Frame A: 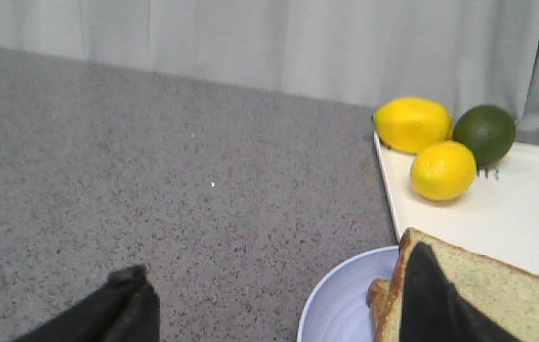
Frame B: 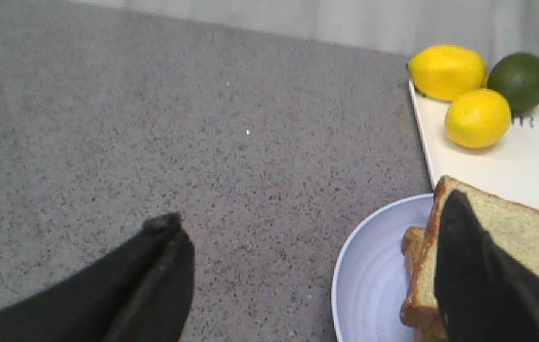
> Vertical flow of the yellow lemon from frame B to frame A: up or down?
Down.
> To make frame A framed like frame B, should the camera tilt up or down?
Down.
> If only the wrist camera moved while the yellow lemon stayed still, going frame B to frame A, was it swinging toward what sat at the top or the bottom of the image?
The top.
